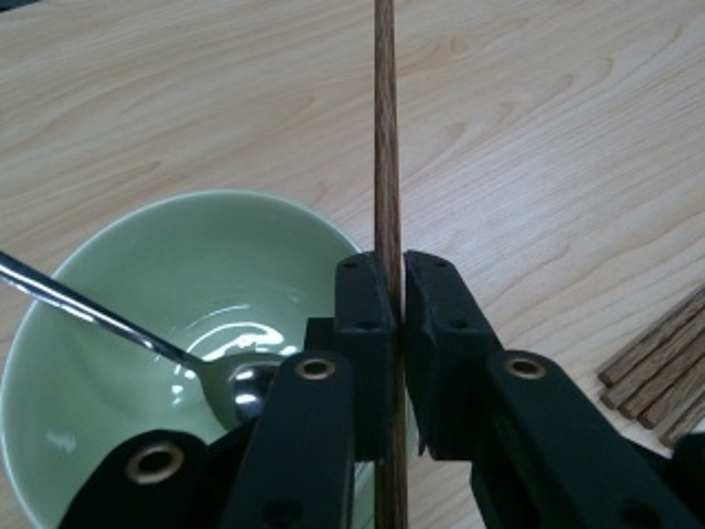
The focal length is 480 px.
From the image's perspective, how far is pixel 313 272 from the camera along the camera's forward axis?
18.5cm

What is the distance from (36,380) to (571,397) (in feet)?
0.511

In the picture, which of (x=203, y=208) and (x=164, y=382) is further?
(x=164, y=382)

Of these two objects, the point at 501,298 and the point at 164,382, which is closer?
the point at 164,382

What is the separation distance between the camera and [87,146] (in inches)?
10.63

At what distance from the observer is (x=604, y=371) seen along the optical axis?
212 millimetres

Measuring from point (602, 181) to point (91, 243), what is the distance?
253 millimetres

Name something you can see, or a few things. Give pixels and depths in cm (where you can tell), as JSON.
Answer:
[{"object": "single chopstick", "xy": [384, 133]}, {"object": "metal spoon", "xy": [42, 294], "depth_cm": 15.2}]

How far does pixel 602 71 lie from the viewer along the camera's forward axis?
0.305 meters

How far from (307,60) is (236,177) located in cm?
9.9

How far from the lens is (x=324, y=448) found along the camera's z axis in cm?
5.7

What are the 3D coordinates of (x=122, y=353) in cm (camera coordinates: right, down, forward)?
(-9.1, 3.5, 18.7)

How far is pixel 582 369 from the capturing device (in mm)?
216

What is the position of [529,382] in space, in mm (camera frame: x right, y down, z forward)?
(25, 17, 69)

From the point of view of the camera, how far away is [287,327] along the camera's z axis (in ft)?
0.689

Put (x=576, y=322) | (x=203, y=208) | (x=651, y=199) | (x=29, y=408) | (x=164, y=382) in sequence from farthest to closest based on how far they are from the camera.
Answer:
(x=651, y=199) → (x=576, y=322) → (x=164, y=382) → (x=203, y=208) → (x=29, y=408)

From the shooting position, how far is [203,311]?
20.7 centimetres
